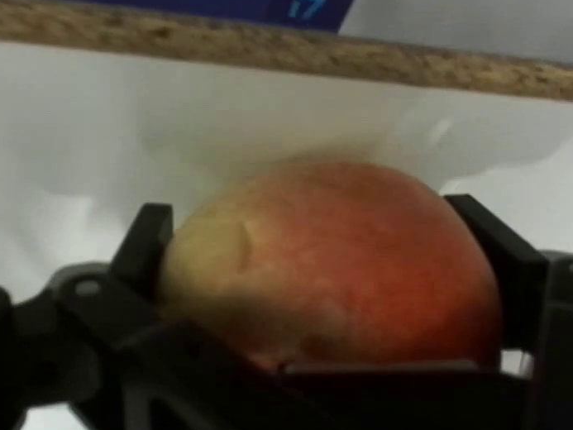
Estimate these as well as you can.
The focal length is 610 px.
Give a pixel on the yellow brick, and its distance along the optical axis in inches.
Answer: I'd need a view that shows the yellow brick, and this one doesn't.
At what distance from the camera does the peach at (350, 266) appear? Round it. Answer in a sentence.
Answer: It's 5 inches away.
